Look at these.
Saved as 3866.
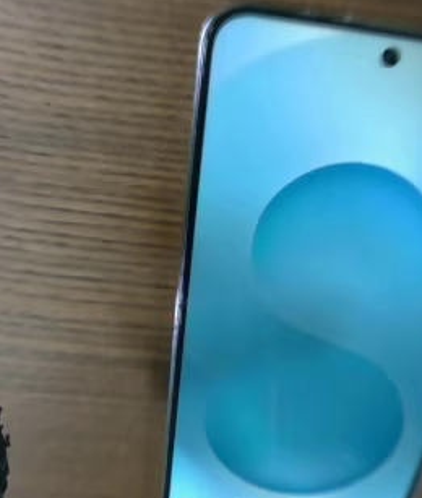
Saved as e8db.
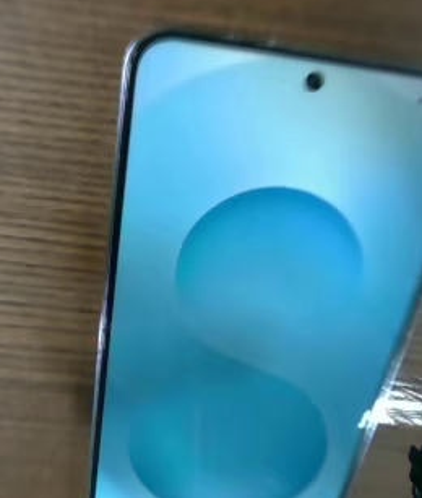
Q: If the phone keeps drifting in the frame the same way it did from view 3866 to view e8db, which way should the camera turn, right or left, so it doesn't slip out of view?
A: left
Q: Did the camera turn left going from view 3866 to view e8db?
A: no
